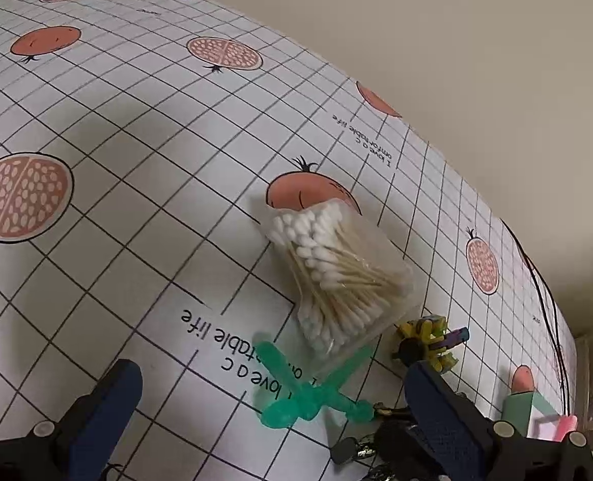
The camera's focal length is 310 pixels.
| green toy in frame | Yes. |
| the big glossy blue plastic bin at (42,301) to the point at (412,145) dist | Not in this picture. |
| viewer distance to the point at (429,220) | 24.9 centimetres. |
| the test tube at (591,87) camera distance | No test tube visible. |
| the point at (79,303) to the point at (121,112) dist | 13.4 centimetres. |
